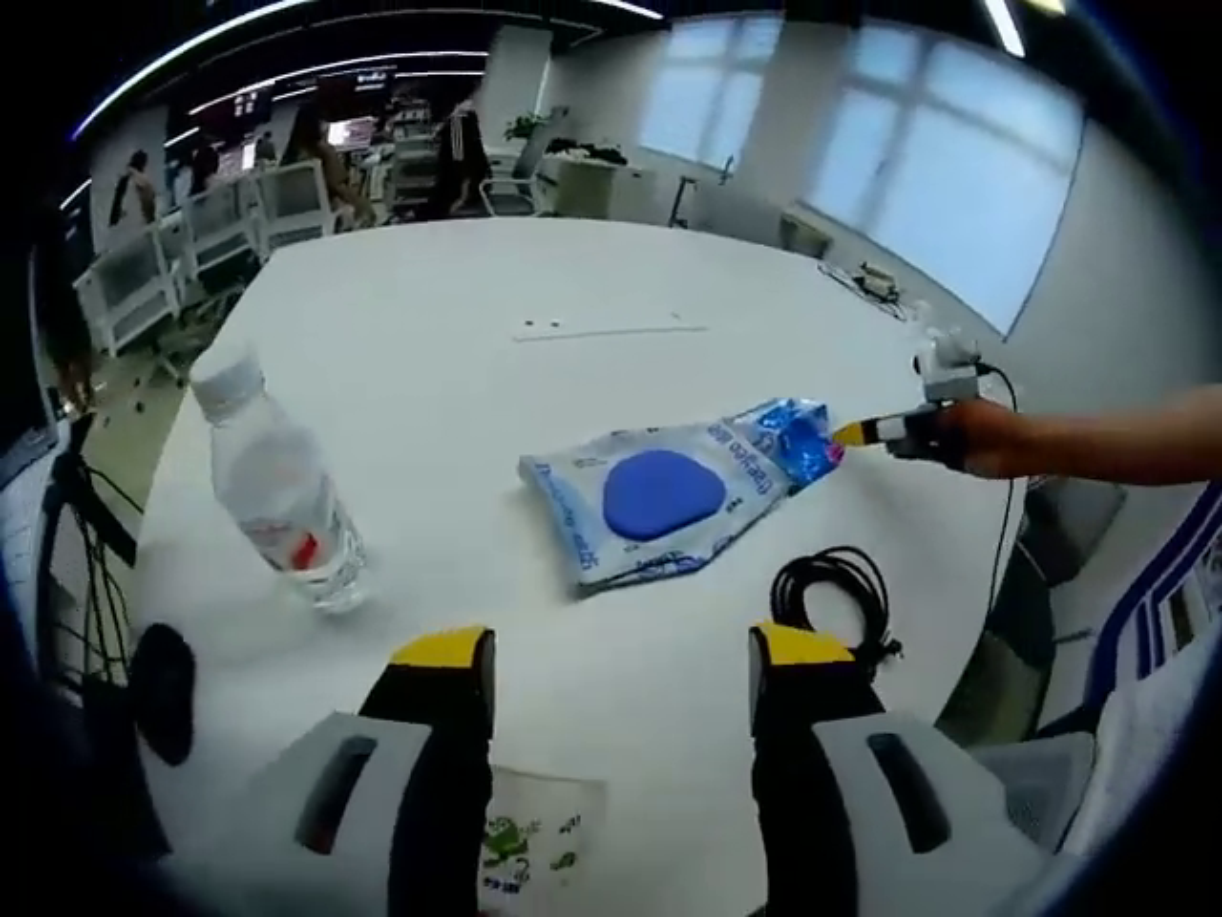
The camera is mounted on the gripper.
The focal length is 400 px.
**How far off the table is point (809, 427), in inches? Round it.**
1

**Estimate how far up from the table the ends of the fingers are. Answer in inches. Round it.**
5

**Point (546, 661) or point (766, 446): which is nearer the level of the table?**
point (546, 661)

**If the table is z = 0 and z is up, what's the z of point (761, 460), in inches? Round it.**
1

